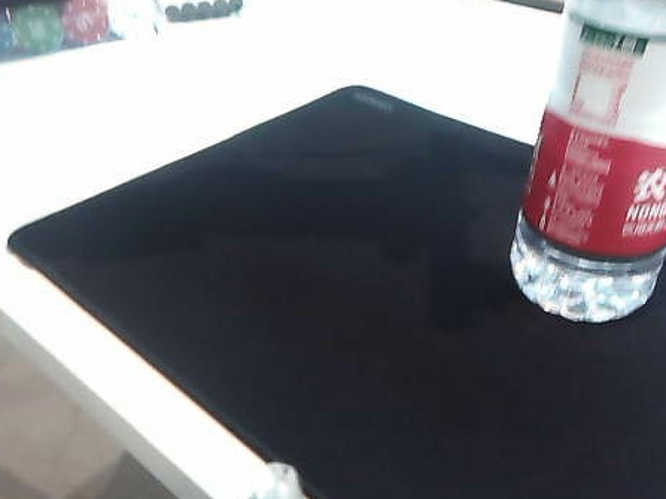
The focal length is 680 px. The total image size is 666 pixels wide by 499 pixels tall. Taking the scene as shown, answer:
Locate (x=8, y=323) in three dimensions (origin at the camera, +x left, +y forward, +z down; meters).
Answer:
(0.156, 0.324, 0.036)

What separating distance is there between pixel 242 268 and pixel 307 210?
62 millimetres

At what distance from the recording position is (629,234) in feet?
0.911

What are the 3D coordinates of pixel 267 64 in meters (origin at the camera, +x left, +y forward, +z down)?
(0.055, 0.569, -0.155)

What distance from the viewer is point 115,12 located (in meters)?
0.599

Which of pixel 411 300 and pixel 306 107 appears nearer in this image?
pixel 411 300

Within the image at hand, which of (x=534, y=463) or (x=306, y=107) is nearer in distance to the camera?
(x=534, y=463)

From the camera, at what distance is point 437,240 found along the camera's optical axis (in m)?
0.356

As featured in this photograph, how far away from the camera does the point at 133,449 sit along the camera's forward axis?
10.54 inches

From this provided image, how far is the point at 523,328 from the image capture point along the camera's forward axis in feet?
0.989

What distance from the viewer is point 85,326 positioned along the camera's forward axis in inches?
12.28

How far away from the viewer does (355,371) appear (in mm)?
281

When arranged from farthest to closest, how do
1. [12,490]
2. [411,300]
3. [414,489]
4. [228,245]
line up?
1. [12,490]
2. [228,245]
3. [411,300]
4. [414,489]

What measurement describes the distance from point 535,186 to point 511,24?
40.2 cm

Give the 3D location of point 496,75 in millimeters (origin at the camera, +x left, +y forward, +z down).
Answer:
(-131, 545, -139)

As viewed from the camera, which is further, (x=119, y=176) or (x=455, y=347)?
(x=119, y=176)

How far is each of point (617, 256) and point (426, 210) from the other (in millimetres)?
119

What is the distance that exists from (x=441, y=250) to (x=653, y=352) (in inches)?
4.25

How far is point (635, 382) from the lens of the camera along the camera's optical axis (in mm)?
277

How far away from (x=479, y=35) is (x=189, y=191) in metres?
0.349

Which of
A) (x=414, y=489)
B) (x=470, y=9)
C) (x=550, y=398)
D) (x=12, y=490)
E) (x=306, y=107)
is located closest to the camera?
(x=414, y=489)

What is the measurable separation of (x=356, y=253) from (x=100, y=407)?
143mm

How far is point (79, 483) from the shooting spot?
3.541ft
